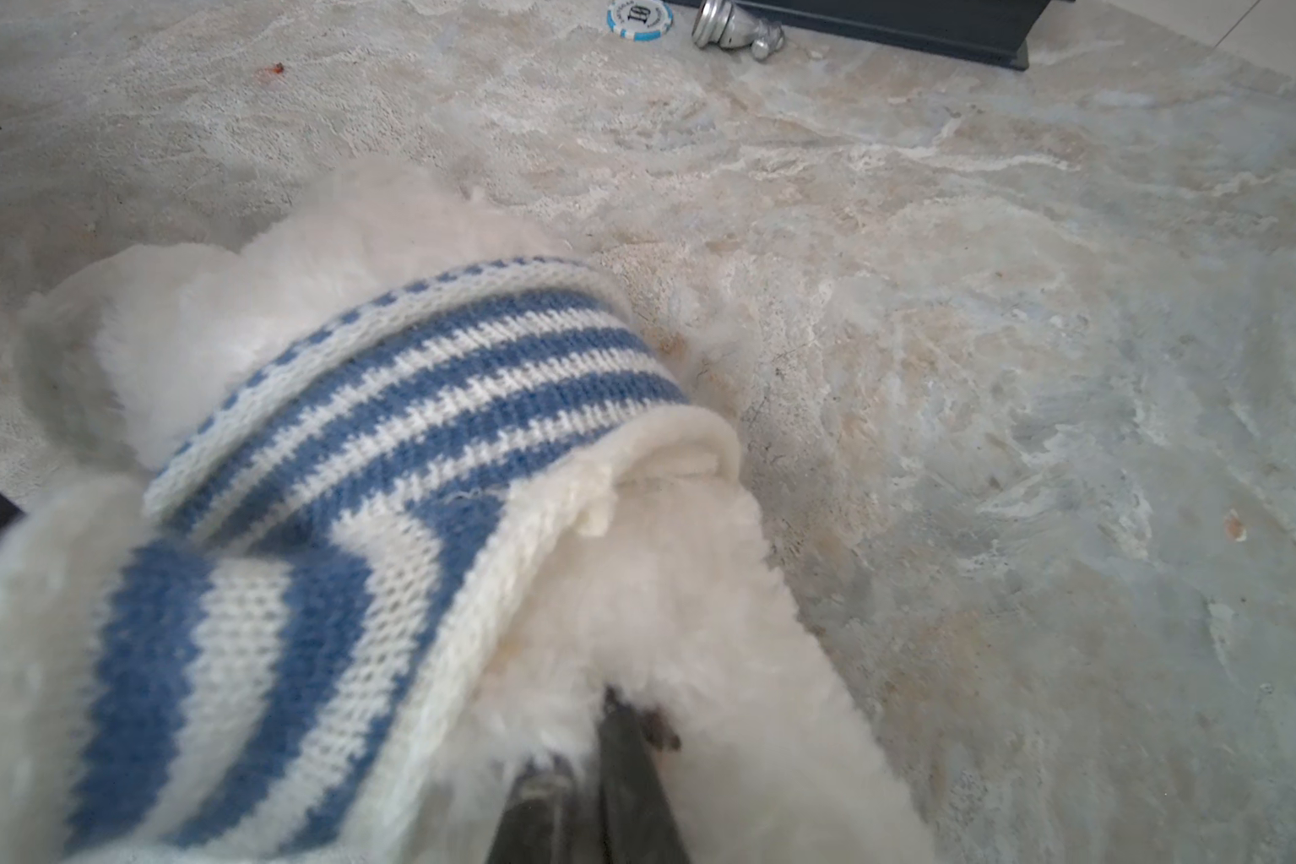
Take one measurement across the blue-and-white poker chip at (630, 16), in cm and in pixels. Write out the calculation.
Actual size: about 4.1 cm
Edges: (606, 15), (673, 20)
Size in the image = sqrt((673 - 606)^2 + (20 - 15)^2) = 67 px
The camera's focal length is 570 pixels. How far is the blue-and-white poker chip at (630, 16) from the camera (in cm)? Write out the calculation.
Depth = focal length * actual size / size in the image = 570 * 4.1 / 67 = 34.9 cm
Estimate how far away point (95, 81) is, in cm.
32.4
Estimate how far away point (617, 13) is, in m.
0.351
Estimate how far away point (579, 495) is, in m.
0.082
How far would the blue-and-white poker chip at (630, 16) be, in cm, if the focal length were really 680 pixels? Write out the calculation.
Depth = focal length * actual size / size in the image = 680 * 4.1 / 67 = 41.6 cm
